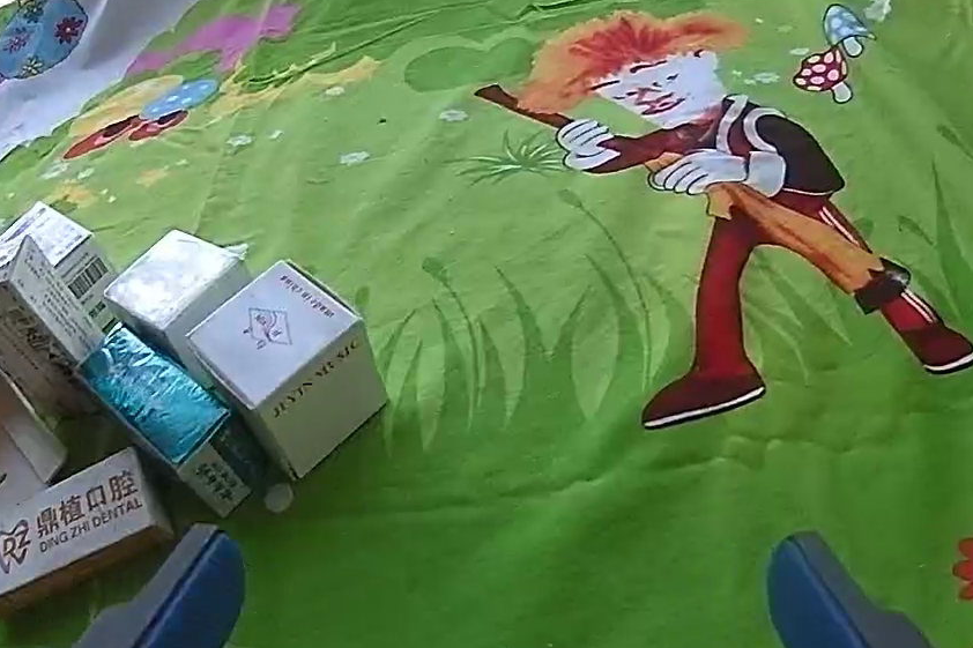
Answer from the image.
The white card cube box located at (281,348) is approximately 0.042 m in width.
